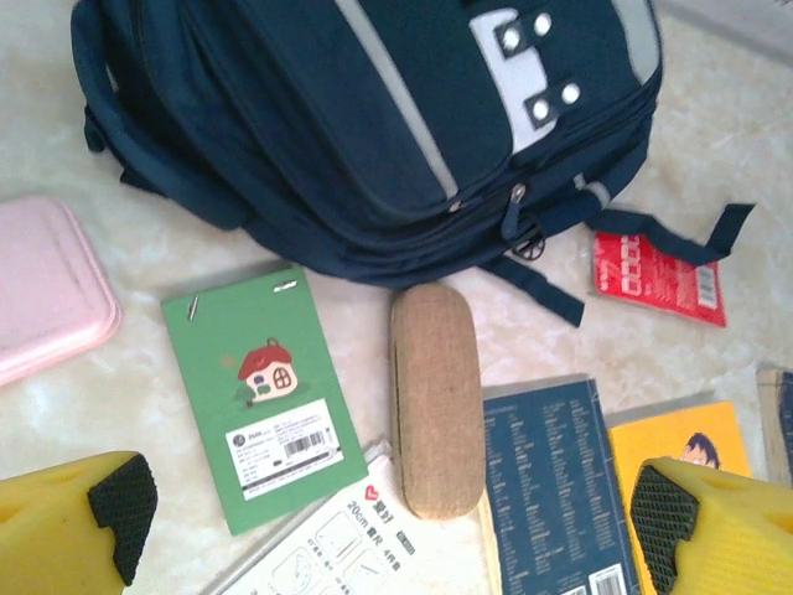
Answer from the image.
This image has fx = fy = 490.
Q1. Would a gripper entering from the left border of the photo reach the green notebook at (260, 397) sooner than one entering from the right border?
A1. yes

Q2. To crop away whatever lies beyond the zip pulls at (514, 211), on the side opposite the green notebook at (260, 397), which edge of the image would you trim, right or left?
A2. right

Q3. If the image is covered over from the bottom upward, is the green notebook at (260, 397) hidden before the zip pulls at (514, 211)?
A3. yes

